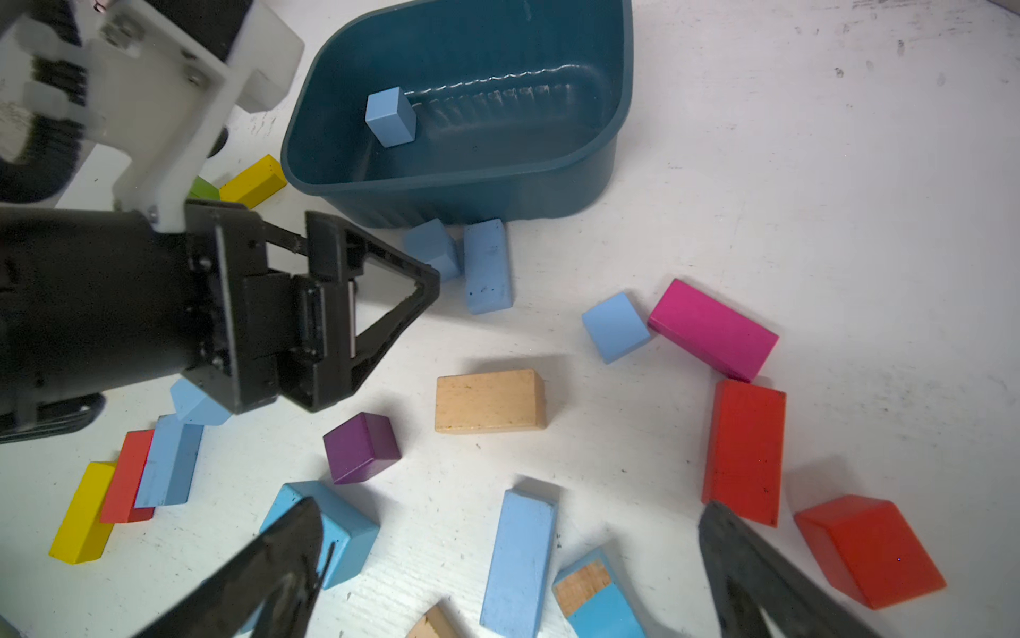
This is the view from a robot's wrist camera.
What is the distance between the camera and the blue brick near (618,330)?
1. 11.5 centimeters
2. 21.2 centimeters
2
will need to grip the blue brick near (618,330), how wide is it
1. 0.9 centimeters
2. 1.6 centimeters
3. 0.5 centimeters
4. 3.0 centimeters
4
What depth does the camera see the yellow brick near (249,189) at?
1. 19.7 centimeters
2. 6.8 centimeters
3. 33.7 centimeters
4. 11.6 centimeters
3
